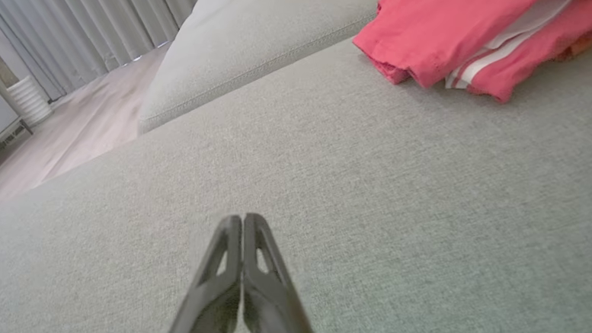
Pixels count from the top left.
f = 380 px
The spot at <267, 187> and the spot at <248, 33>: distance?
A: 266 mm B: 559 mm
B
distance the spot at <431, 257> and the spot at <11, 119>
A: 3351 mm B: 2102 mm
A
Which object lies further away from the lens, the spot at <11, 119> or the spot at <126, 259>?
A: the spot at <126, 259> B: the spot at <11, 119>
B
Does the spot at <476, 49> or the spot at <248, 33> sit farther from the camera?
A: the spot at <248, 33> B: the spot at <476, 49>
A
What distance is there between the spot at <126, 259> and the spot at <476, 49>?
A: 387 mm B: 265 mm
B
